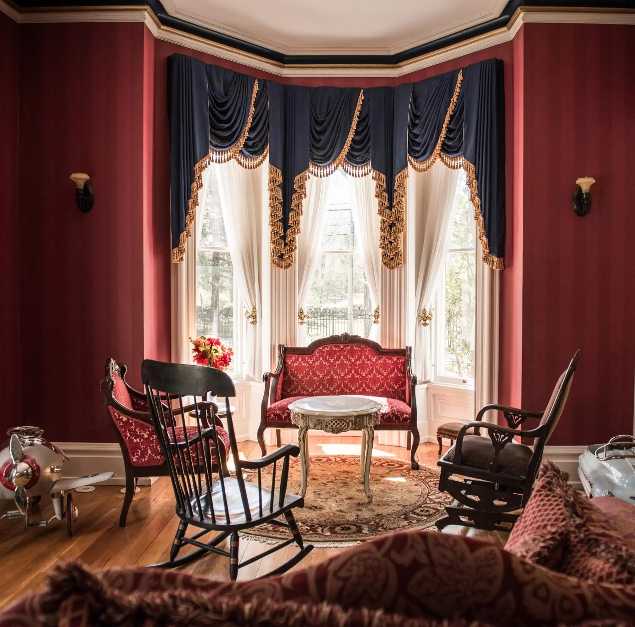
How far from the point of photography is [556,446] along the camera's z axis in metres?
4.10

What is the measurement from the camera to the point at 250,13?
14.6 ft

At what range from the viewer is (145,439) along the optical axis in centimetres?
335

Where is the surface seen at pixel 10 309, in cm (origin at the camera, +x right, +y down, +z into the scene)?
(-226, -3, 405)

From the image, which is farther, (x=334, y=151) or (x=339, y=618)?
(x=334, y=151)

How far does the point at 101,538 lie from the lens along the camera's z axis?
10.4 ft

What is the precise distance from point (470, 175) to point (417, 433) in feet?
7.07

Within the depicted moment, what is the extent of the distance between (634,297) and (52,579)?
430cm

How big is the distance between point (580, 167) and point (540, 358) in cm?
144

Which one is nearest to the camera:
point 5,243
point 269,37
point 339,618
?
point 339,618

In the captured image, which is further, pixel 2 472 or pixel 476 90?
pixel 476 90

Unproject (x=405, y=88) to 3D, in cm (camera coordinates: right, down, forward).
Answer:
(80, -203, 498)

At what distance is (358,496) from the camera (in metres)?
3.85

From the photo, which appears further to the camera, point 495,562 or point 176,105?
point 176,105

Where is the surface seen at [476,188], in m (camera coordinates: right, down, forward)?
(1.30, -1.02, 4.51)

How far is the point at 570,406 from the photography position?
408 cm

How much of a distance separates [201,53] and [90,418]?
3123 millimetres

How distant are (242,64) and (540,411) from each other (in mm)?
3860

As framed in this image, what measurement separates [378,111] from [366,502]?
11.2 ft

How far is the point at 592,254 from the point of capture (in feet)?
13.3

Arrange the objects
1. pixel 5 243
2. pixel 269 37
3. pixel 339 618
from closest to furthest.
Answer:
1. pixel 339 618
2. pixel 5 243
3. pixel 269 37

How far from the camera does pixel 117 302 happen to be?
4.12 meters

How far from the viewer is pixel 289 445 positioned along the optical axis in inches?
105
